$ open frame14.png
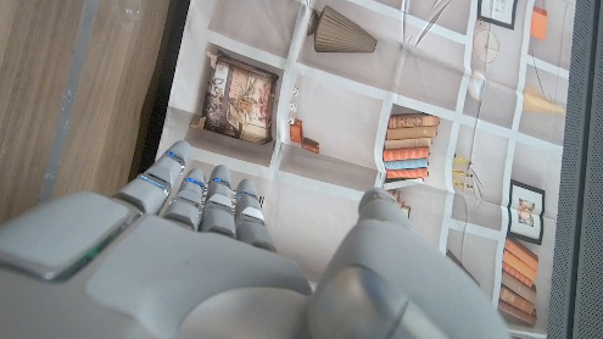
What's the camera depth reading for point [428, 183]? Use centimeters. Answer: 56.3
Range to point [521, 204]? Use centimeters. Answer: 63.4
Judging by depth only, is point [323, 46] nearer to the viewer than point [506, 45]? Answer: yes
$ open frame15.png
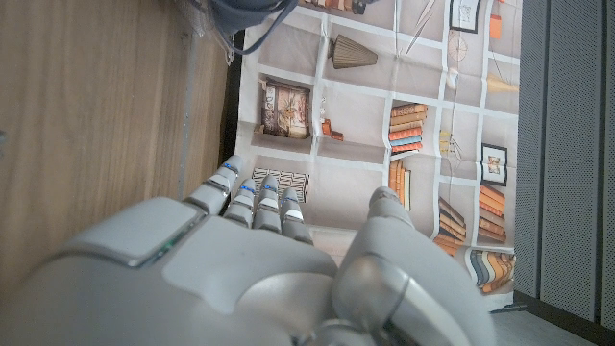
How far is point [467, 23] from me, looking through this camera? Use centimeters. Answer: 62.4
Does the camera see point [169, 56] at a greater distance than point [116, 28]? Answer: yes
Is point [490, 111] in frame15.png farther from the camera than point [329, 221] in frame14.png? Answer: yes
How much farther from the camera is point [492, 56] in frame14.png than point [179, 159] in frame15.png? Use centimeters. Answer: 33.8
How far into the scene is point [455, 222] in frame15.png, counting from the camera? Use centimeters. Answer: 61.3
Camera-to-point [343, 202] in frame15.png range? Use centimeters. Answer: 54.2
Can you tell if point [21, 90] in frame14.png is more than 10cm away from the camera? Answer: yes
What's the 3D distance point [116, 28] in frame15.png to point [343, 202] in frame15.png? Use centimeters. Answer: 47.4
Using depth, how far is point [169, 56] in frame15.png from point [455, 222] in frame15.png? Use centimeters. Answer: 72.6
